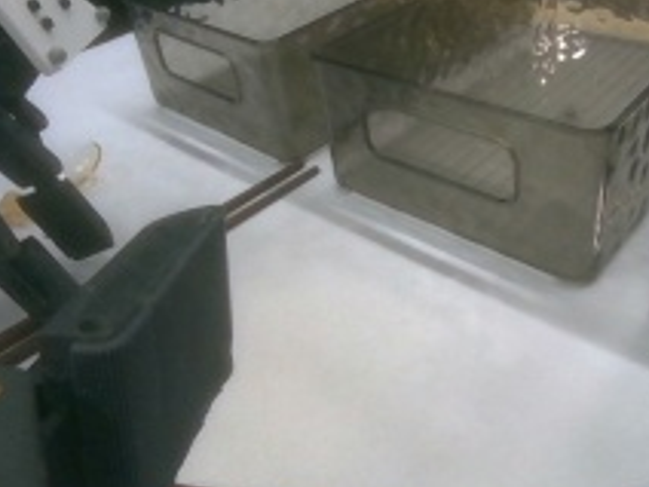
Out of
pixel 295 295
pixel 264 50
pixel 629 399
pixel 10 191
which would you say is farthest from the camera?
pixel 10 191

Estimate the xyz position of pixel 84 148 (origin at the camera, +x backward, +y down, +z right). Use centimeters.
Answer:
(-43.8, -6.1, -15.2)

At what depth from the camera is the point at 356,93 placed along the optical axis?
302 millimetres

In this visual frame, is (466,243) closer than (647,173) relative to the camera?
No

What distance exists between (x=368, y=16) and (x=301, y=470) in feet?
0.828

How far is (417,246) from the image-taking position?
1.026 feet

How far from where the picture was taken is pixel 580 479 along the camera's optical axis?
0.691ft

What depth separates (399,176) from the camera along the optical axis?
31.6 centimetres

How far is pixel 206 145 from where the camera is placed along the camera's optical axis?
0.420 m

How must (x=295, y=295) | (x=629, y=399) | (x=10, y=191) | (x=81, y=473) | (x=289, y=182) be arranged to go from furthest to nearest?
1. (x=10, y=191)
2. (x=289, y=182)
3. (x=295, y=295)
4. (x=629, y=399)
5. (x=81, y=473)

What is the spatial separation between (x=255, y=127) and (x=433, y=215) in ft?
0.422

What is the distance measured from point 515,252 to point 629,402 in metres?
0.083

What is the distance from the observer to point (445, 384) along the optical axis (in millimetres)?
248

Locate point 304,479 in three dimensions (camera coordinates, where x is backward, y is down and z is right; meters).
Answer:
(-0.229, 0.079, -0.006)

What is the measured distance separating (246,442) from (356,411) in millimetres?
41

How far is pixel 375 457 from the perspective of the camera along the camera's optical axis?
23.1 cm

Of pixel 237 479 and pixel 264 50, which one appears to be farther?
pixel 264 50

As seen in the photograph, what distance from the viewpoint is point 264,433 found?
0.807 feet

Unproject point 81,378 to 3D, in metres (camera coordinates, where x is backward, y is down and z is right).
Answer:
(-0.068, 0.013, -0.024)

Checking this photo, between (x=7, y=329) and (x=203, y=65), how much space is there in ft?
0.595

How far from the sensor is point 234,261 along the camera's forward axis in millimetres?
326

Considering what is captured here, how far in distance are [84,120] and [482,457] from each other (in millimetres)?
365

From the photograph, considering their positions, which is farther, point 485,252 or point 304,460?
point 485,252
